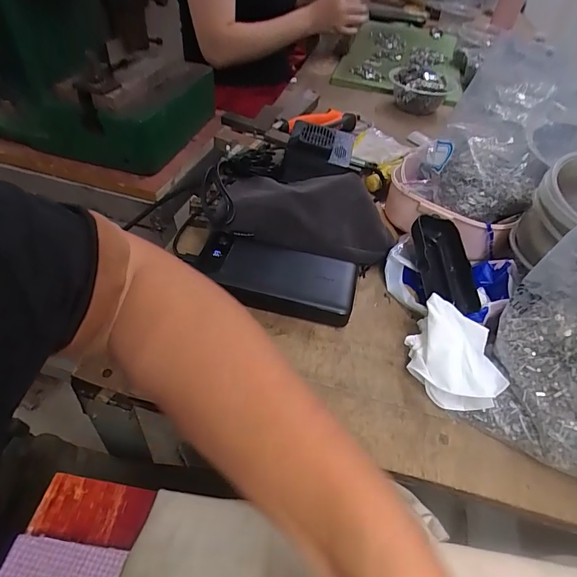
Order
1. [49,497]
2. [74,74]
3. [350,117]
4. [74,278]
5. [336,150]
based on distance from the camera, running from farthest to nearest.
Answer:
1. [350,117]
2. [74,74]
3. [336,150]
4. [49,497]
5. [74,278]

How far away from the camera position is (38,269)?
18.3 cm

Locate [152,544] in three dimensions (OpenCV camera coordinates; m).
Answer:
(-0.091, 0.170, 0.266)

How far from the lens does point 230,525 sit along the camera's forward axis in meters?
0.279

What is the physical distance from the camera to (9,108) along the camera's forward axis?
2.030 feet

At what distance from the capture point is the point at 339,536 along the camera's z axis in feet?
0.461

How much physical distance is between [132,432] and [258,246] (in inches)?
8.45

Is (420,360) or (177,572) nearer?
(177,572)

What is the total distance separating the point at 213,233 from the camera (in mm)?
405

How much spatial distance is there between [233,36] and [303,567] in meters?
1.047

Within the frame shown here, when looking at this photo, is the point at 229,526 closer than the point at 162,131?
Yes

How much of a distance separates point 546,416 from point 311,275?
8.52 inches

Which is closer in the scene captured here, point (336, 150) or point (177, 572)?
point (177, 572)

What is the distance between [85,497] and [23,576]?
53 mm

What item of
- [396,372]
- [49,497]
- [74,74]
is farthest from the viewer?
[74,74]

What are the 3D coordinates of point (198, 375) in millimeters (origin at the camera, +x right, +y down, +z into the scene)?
(-45, 43, 199)

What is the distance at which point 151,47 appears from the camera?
2.072 feet

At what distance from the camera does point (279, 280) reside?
1.273 feet

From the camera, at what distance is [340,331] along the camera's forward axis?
375 mm

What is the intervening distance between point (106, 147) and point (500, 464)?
2.008 ft

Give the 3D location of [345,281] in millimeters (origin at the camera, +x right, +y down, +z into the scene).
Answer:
(54, -6, 383)

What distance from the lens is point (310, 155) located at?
0.466 meters

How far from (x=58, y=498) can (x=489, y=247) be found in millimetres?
451
